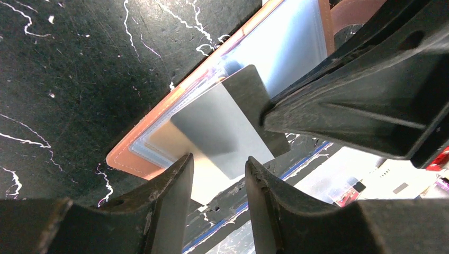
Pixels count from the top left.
Depth-wise, along the approach, the grey credit card @ 222,132 lies in front of the fingers by 1.0 cm.
The lateral move that lines the hand up with the grey credit card @ 222,132 is 0.4 cm right.
